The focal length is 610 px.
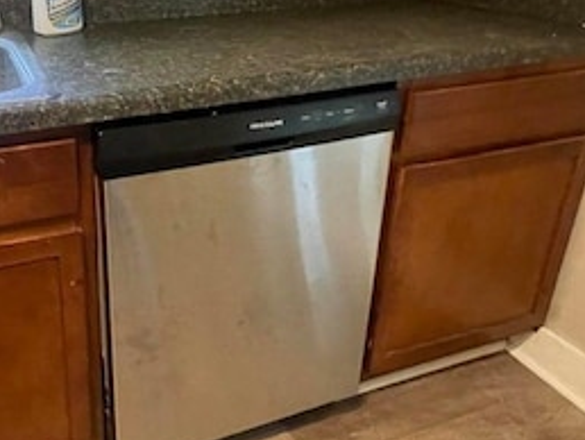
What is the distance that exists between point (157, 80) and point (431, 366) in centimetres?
118

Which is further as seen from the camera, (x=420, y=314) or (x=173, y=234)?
(x=420, y=314)

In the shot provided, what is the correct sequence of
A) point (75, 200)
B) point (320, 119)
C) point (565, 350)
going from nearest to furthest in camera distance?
1. point (75, 200)
2. point (320, 119)
3. point (565, 350)

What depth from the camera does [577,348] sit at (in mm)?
1841

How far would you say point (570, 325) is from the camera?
185 centimetres

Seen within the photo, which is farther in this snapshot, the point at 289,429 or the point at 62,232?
the point at 289,429

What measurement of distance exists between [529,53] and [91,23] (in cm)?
99

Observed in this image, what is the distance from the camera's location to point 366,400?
1.72 meters

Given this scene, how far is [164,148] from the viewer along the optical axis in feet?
3.26

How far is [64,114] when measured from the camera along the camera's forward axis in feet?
2.89

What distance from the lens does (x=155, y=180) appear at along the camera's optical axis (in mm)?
1012

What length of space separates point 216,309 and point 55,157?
0.47 m

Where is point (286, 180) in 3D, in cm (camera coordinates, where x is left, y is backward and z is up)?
(2, -118, 8)

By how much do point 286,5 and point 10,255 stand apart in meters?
1.10

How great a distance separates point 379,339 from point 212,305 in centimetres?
53

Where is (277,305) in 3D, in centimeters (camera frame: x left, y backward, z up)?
(4, -132, -17)

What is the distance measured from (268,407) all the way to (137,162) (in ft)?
2.38

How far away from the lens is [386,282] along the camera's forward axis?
1506 millimetres

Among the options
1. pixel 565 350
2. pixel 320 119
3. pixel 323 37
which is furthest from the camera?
pixel 565 350

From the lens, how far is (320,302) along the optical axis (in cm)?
139

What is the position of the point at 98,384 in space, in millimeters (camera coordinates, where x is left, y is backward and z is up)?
(394, -1201, -325)

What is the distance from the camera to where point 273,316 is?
1.33 m

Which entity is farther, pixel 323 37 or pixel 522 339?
pixel 522 339
